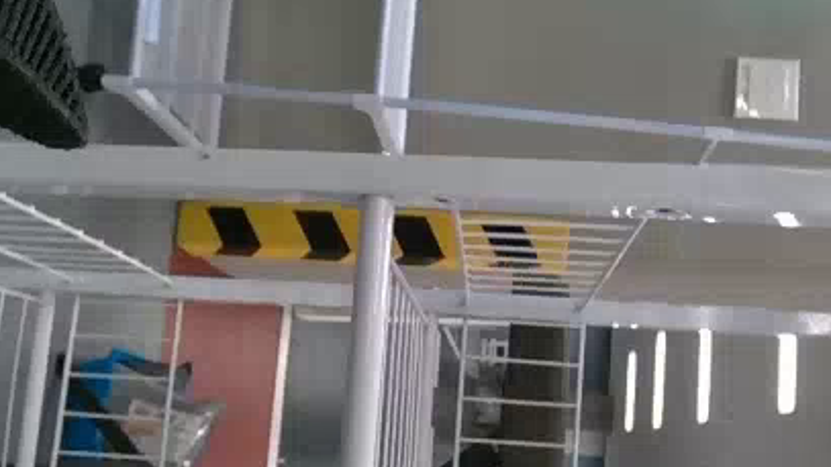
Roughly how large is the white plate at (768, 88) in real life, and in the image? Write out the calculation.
Actual span ~ 11.8 cm
Edges: (736, 87), (799, 91)
Span in pixels = sqrt((799 - 736)**2 + (91 - 87)**2) = 63 px
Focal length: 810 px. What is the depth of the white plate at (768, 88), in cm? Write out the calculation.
Depth = focal length * actual span / span in pixels = 810 * 11.8 / 63 = 151.7 cm
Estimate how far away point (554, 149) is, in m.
1.57
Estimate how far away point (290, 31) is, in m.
1.73
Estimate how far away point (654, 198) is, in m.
0.28
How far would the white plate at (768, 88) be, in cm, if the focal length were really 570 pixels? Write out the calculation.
Depth = focal length * actual span / span in pixels = 570 * 11.8 / 63 = 106.8 cm
